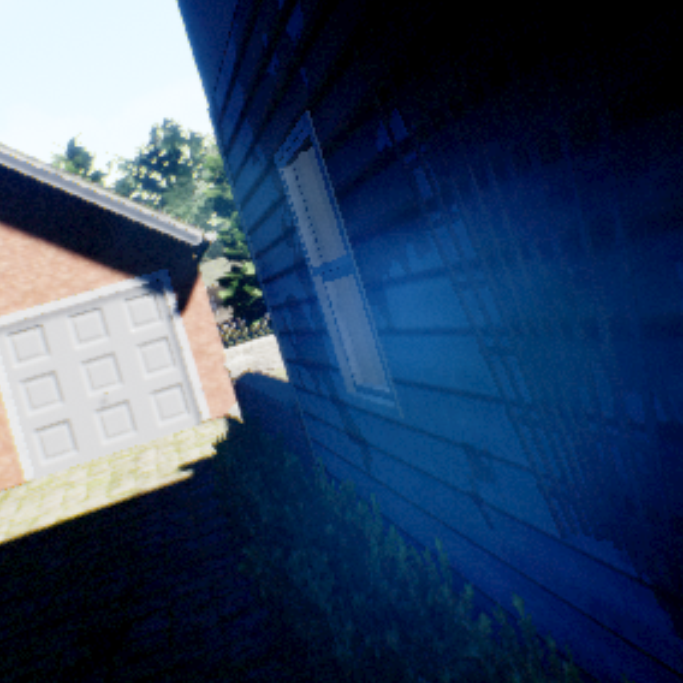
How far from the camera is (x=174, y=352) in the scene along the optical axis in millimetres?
14794

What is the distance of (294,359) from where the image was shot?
20.9 feet

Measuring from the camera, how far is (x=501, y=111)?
199 cm

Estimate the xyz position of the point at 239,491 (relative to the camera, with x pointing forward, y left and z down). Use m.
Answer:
(7.97, 1.04, 1.49)

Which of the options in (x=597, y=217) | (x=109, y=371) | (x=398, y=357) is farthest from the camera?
(x=109, y=371)

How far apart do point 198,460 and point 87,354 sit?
354 cm

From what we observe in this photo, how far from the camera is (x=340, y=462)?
229 inches

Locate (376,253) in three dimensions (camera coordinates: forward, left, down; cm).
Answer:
(344, -15, -40)

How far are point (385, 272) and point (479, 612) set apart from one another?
5.23ft

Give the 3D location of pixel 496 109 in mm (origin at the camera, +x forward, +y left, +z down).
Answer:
(2002, -411, -618)

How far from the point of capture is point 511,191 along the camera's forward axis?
209cm

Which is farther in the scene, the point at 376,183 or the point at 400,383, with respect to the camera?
the point at 400,383

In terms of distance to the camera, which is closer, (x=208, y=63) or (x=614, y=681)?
(x=614, y=681)

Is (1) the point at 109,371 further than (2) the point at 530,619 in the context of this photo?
Yes

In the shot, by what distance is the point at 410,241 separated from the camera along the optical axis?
2993mm

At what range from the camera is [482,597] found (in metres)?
3.59

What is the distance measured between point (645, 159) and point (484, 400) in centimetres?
137

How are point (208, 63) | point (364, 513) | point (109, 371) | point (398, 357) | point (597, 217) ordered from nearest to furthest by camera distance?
point (597, 217) < point (398, 357) < point (364, 513) < point (208, 63) < point (109, 371)

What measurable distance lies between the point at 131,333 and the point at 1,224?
315 cm

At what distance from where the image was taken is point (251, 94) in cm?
484

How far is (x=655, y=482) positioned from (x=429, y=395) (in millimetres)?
1518

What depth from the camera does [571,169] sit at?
1.78m

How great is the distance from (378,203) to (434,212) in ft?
1.82
